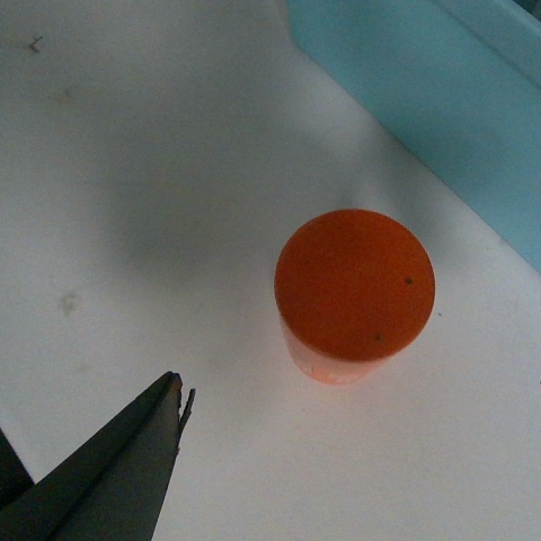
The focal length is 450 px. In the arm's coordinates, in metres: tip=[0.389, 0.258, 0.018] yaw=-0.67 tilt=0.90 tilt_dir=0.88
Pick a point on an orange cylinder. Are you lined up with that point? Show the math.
Orange cylinder: at (354, 286)
Going straight down, the gripper lands at: (319, 414)
Gap right in the picture ≈ 0.005 m
Gap up in the picture ≈ 0.027 m
Picture right, in the arm's axes = (cos(yaw), sin(yaw)) = (cos(-0.67), sin(-0.67)) = (0.784, -0.621)
Picture up, in the arm's axes = (-sin(yaw), cos(yaw)) = (0.621, 0.784)
Move = gap right × picture right + gap up × picture up = 0.005 × (0.784, -0.621) + 0.027 × (0.621, 0.784) = (0.021, 0.018) m
New position = tip + move = (0.389, 0.258) + (0.021, 0.018) = (0.410, 0.276) m
Distance to move = √(0.021² + 0.018²) = 0.028 m
Lined up (within 0.02 m)? 0.028 ≥ 0.02, so no
